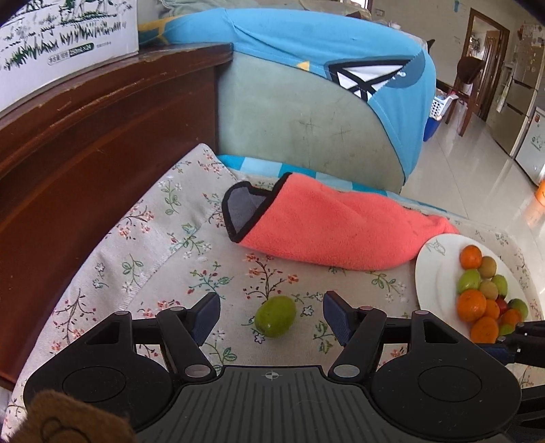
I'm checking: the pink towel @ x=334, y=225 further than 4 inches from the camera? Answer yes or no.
yes
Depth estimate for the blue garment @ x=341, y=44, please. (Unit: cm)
Approximately 25.3 centimetres.
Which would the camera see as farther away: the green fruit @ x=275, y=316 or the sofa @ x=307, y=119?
Looks like the sofa.
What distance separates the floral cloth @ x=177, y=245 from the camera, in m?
The floral cloth @ x=177, y=245 sits about 0.253 metres away.
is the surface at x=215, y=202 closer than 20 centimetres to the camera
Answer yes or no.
no
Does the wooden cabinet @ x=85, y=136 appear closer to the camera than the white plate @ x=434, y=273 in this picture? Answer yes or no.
yes
